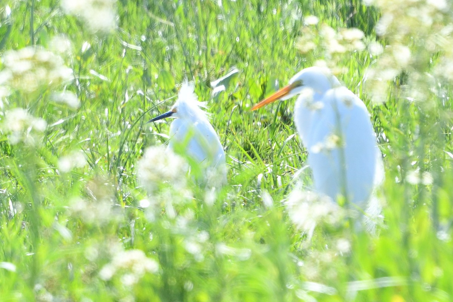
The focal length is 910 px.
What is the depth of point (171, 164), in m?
1.044
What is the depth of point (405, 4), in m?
1.084
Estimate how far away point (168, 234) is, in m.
1.095
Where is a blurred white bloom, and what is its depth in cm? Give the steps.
Location: (312, 210)
Opposite edges: (285, 204), (342, 216)
Span in the image = √((342 - 285)² + (216 - 204)²) = 58 px
True span ≈ 7.5 cm
Depth = focal length × true span / span in the image = 910 × 7.5 / 58 = 117.7 cm
